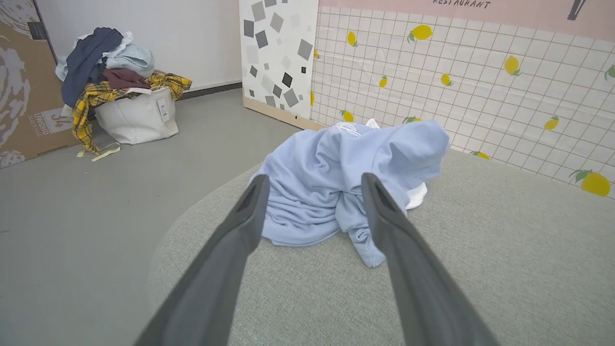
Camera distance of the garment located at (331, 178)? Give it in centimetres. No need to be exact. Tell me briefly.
The garment located at (331, 178) is at a depth of 27 centimetres.

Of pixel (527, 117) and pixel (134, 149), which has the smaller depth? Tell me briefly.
Comparing how far pixel (527, 117) and pixel (134, 149) are from the camera, the nearer is pixel (527, 117).

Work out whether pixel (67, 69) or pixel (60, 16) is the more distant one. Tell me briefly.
Given pixel (67, 69) and pixel (60, 16), the farther one from the lens is pixel (60, 16).

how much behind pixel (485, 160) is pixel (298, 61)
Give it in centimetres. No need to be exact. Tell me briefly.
Pixel (298, 61) is farther from the camera than pixel (485, 160) by 78 centimetres.

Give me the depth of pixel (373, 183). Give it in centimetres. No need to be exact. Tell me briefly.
The distance between the lens and pixel (373, 183) is 10 centimetres.

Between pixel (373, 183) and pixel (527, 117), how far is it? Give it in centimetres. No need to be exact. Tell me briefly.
The segment joining pixel (527, 117) and pixel (373, 183) has a length of 100 centimetres.

